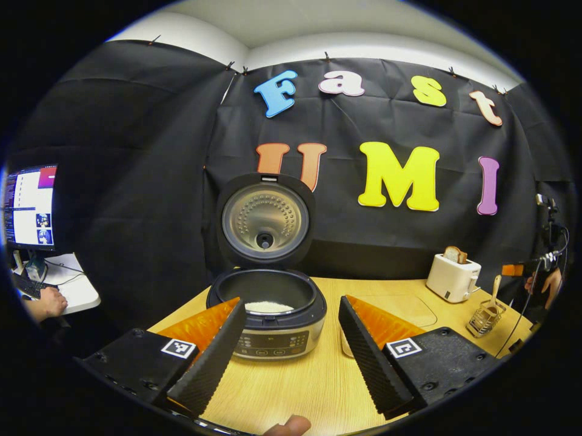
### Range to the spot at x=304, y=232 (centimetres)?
43.1 centimetres.

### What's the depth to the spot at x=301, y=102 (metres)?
0.748 metres.

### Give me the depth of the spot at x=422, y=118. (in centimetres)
54.7 centimetres.

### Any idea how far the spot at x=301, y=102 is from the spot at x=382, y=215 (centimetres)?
68.0 centimetres.

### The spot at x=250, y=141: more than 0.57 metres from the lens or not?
Yes.

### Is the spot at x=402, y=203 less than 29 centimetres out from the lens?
No.

